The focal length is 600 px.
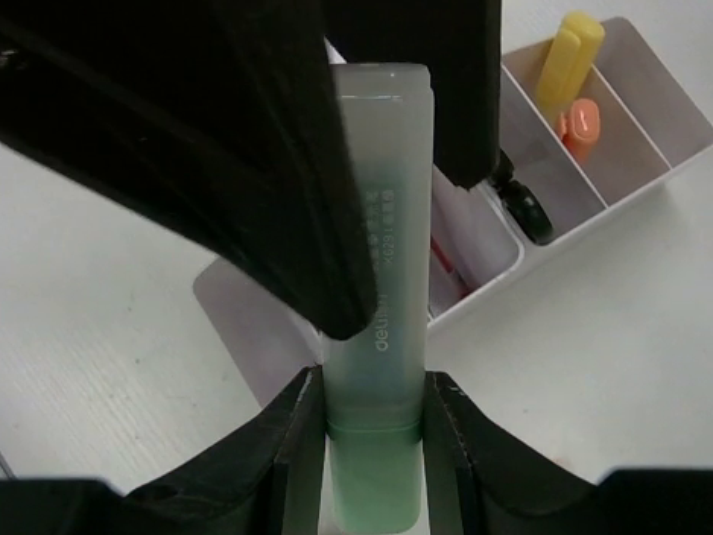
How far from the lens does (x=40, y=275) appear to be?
41.0 centimetres

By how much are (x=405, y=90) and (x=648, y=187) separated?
0.720 ft

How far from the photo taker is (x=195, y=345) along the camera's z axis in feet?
1.288

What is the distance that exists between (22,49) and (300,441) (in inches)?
2.93

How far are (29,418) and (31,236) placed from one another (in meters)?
0.123

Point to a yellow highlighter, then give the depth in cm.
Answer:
(566, 56), 30.6 cm

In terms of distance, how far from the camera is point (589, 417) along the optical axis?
1.201 ft

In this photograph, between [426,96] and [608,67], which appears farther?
[608,67]

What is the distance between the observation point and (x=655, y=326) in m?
0.375

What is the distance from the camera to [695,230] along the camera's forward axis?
0.385 m

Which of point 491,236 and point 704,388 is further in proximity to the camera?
point 704,388

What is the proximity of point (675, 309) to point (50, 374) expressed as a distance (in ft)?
1.343

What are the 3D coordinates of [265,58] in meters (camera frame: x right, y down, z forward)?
(-0.012, -0.027, 0.079)

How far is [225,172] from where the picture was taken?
0.331ft

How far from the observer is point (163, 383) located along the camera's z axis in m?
0.389

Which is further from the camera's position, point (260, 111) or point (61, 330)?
point (61, 330)

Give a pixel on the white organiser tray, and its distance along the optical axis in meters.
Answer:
(674, 142), 0.350 meters

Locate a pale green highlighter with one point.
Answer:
[379,315]

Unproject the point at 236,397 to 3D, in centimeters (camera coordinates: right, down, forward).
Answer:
(-7.7, 8.4, 38.4)

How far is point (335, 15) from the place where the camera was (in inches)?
5.70
